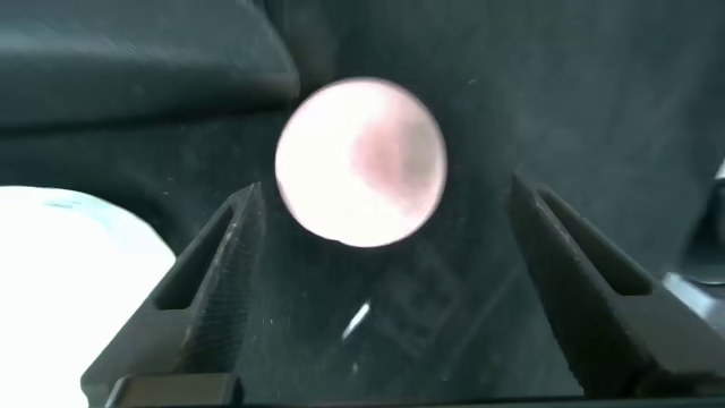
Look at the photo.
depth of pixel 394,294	0.185 m
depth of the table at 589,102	0.230 m
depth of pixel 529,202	0.114 m
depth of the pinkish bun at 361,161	0.129 m
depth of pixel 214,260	0.089 m
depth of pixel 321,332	0.171 m
